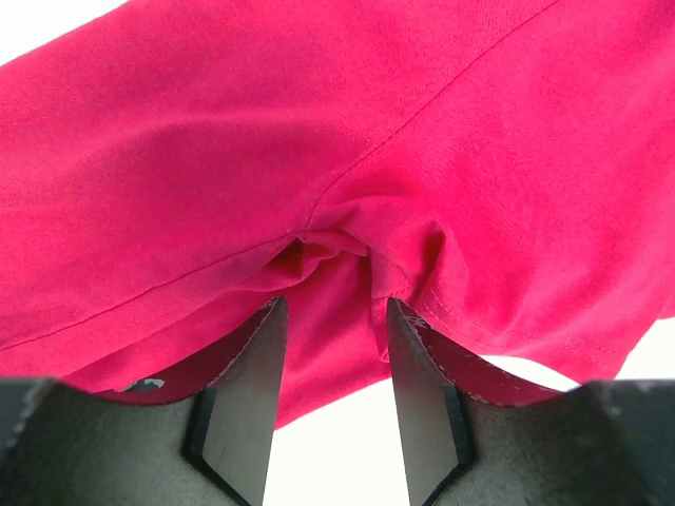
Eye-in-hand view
How long would a straight line from the spot at pixel [508, 246] to the spot at pixel [631, 277] be in millimeters?
57 millimetres

How long would a straight line from the spot at pixel [124, 229] to the spot at pixel [362, 50] be in millimeters?
111 millimetres

How long would a straight line from the spot at pixel [89, 175] to the spot at pixel [446, 237] be in millimeters?
129 millimetres

please estimate depth for the spot at pixel [446, 237]
Give it in millimeters.
140 millimetres

Work out how far the spot at pixel [362, 50] is from the camera's viewpoint. Give it in millimeters.
143 millimetres

The spot at pixel [124, 229] is how far from the camera in millimeters?
159 millimetres

